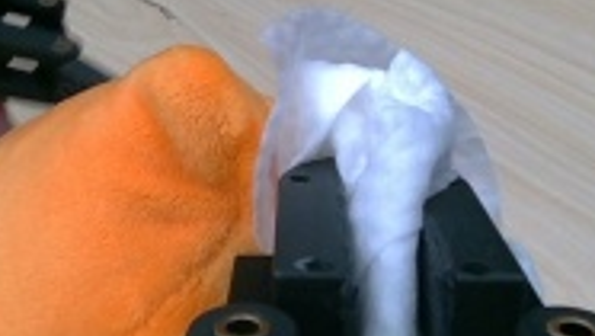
**Point to a crumpled white wipe. Write "n/a" for anything that's not in the picture.**
(363,104)

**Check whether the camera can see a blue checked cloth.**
Nope

**Depth of the surface at (379,59) from the viewer? Round it. Spell it out.**
Twelve centimetres

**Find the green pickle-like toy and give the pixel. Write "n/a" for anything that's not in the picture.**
n/a

**Am I right that the surface at (459,33) is closer to the camera than the surface at (593,164), or not?**
Nope

